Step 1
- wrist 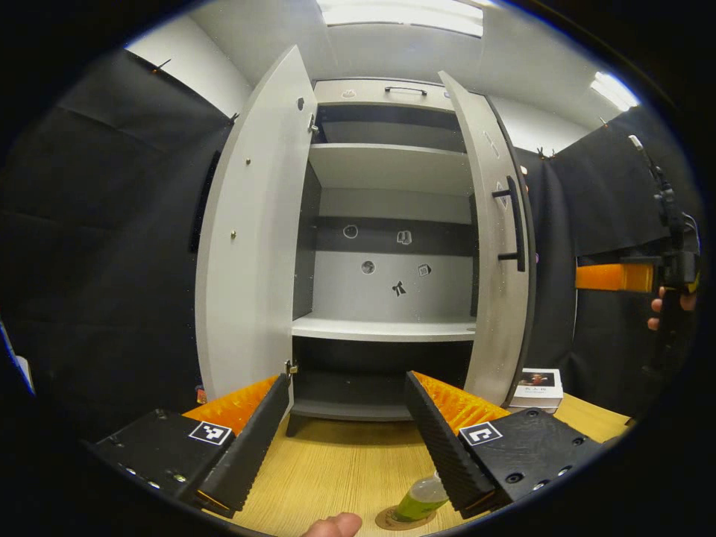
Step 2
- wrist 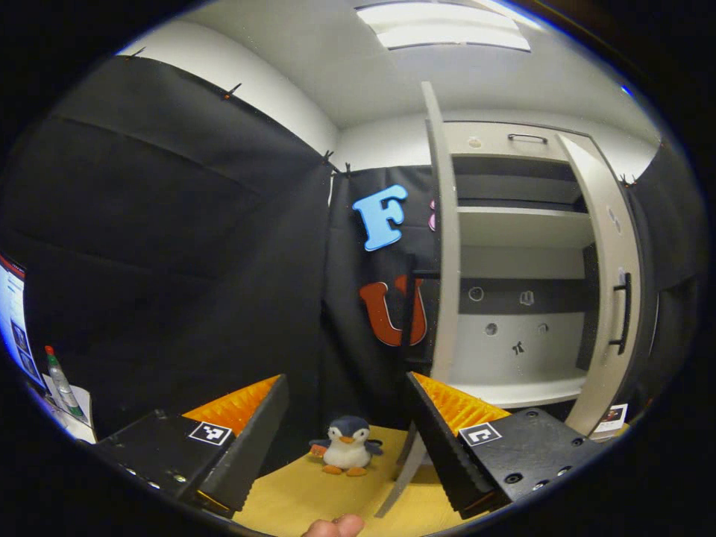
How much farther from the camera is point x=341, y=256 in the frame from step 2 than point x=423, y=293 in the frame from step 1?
387 mm

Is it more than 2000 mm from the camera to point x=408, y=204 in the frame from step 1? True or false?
False

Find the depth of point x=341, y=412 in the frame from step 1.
Around 400 mm

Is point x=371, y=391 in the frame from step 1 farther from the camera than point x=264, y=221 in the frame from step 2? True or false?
False

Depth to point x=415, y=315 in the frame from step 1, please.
Around 669 mm

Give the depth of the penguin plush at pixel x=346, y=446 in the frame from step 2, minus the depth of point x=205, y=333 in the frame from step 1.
248 mm

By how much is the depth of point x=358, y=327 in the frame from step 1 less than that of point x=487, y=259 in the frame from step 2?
127 mm

